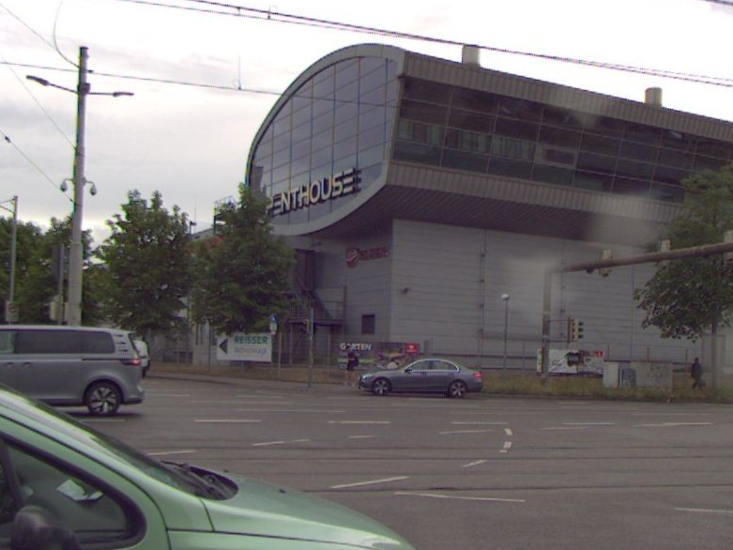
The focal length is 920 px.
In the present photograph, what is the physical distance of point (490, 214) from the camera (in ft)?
177

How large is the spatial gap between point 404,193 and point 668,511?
41367 mm

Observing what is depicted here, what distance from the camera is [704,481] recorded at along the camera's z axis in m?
12.4

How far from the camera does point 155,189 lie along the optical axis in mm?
52552

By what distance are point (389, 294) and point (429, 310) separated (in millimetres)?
2776

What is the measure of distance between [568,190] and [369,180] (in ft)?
40.1

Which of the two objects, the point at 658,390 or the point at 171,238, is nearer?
the point at 658,390

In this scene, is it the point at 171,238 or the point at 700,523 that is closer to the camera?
the point at 700,523

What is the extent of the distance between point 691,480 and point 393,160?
3657cm

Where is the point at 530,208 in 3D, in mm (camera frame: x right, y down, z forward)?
(9463, -3621, 53653)

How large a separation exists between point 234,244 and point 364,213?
9.51 m

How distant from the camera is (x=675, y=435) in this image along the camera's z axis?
1874 centimetres

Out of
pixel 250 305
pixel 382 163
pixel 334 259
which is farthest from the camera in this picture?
pixel 334 259

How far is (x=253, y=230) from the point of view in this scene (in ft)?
150

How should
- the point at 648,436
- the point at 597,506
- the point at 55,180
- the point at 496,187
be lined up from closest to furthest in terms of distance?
the point at 597,506, the point at 648,436, the point at 55,180, the point at 496,187

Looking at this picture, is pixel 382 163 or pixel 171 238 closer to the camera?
pixel 382 163

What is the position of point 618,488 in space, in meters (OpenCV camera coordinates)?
(3.07, 2.50, 11.08)

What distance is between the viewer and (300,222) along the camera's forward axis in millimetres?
56345

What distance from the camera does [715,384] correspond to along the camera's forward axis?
43.2m

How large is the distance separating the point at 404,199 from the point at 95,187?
23.0 metres

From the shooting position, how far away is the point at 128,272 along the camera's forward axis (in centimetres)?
5280

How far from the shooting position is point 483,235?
183 ft

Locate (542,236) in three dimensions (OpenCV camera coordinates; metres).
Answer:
(10.94, -2.29, 57.89)
